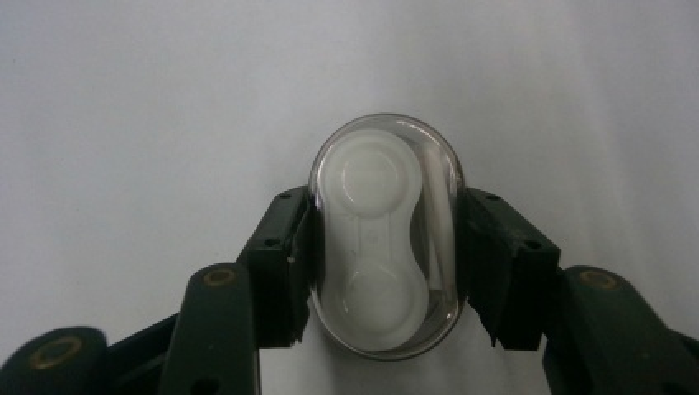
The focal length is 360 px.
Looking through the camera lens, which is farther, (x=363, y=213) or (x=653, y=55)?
(x=653, y=55)

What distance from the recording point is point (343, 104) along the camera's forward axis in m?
0.114

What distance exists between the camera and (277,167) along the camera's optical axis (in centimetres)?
11.3

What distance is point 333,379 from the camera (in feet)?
0.355

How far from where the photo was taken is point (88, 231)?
4.45 inches

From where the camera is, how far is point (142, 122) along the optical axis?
115 millimetres

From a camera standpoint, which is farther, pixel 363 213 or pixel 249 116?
pixel 249 116

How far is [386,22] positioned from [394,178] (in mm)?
64

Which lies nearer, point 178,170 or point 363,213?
point 363,213

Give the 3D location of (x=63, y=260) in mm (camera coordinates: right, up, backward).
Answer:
(-90, -20, -113)

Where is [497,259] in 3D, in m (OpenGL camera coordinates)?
(0.029, -0.012, -0.071)

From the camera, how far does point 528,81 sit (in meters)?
0.113

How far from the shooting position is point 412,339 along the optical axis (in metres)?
0.079

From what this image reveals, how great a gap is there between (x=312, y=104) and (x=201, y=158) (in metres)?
0.039

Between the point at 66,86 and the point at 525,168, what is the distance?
150 mm

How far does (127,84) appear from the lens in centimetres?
11.6

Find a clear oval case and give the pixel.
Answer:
[384, 239]

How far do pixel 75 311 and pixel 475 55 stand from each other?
0.150 meters
